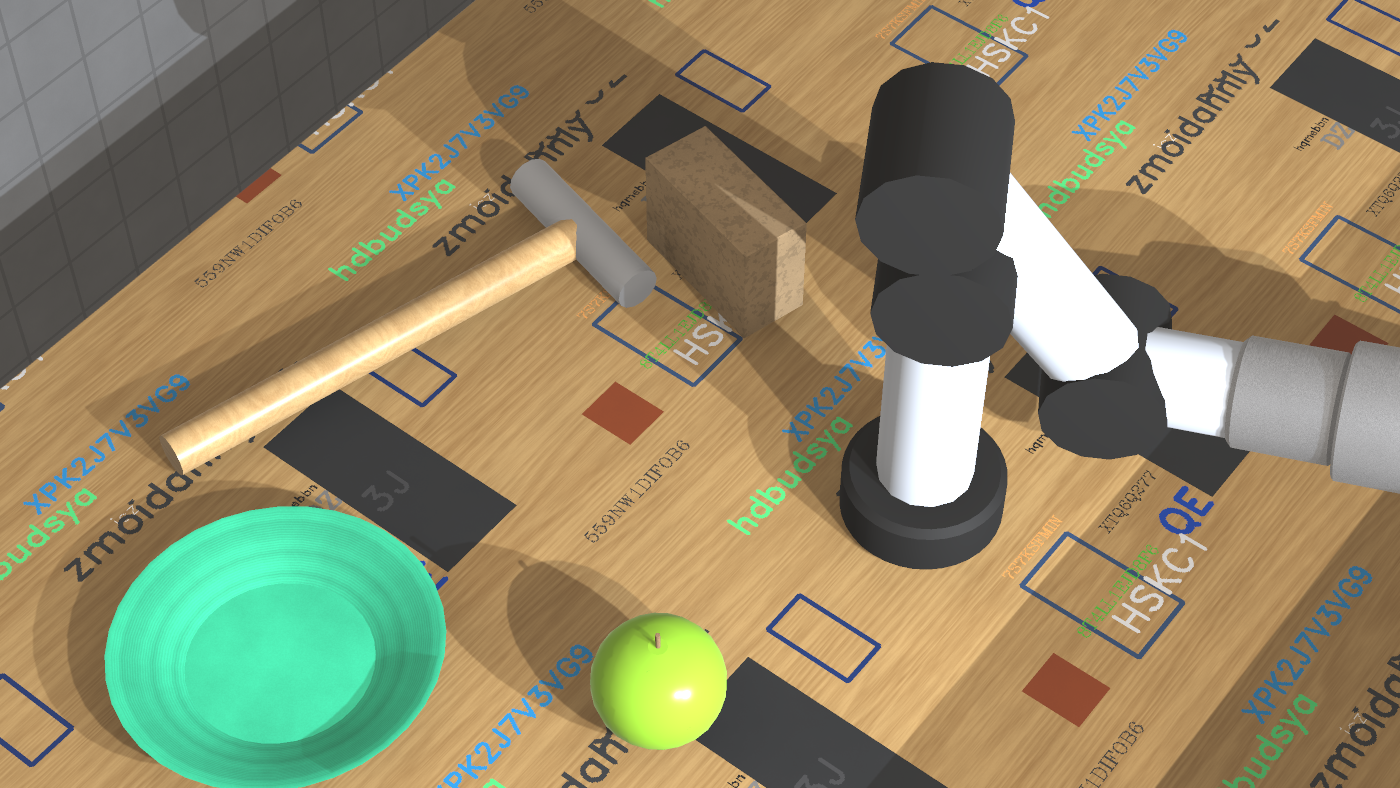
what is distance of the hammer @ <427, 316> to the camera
Roughly 1.47 metres.
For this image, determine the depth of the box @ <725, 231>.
The box @ <725, 231> sits about 1.45 metres away.
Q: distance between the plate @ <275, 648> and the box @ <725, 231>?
About 0.34 metres, straight-line.
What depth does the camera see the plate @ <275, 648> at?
Looks like 1.35 metres.
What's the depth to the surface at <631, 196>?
Close to 1.56 metres.
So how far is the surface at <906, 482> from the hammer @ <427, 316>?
The distance is about 0.30 metres.
